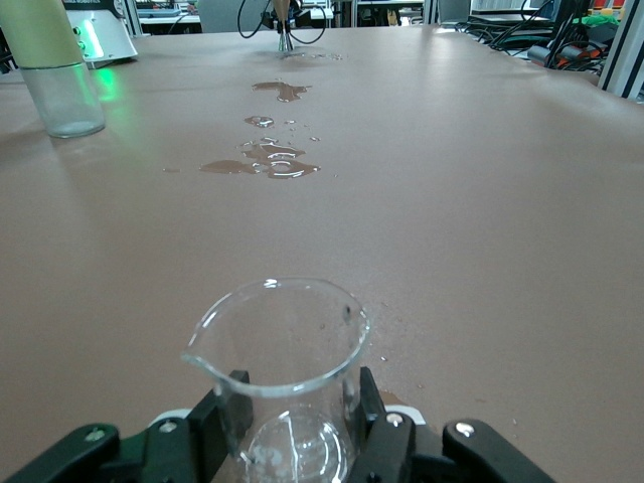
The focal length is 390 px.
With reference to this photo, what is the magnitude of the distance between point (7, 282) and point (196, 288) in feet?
0.43

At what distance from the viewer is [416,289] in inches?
9.64

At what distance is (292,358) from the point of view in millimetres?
178

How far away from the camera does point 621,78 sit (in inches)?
21.61

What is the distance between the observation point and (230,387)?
0.389 feet

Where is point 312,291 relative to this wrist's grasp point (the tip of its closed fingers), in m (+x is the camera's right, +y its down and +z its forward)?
(0.004, -0.033, 0.055)

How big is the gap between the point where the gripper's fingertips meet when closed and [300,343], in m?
0.02

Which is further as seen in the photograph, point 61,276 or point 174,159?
point 174,159

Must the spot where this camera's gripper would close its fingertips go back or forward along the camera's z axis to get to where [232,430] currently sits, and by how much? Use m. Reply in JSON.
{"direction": "back", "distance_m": 0.031}

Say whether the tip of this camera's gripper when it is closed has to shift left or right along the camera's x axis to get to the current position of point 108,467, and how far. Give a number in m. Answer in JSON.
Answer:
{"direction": "left", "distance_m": 0.045}

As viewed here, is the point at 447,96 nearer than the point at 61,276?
No

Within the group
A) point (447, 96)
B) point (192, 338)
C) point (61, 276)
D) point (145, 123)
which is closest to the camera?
point (192, 338)

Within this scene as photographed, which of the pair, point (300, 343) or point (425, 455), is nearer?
point (425, 455)

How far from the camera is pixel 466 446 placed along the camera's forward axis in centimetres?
10.0

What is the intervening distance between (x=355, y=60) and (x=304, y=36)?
0.50 meters

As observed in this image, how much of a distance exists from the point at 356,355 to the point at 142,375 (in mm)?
111

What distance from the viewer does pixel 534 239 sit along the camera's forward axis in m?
0.29

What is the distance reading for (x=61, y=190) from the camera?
0.38m

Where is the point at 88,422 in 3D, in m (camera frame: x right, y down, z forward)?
(-0.107, 0.082, 0.175)

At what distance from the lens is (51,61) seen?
45.7 cm

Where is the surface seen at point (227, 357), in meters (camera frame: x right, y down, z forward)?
(-0.044, 0.052, 0.177)

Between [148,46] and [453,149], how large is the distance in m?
1.18

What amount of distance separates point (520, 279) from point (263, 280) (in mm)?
167

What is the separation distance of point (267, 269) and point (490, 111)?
0.45 meters

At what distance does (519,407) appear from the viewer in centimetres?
17.6

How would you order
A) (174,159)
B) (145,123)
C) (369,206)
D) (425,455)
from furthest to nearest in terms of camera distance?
(145,123), (174,159), (369,206), (425,455)

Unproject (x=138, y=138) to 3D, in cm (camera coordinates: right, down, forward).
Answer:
(-24.0, -13.6, 50.0)
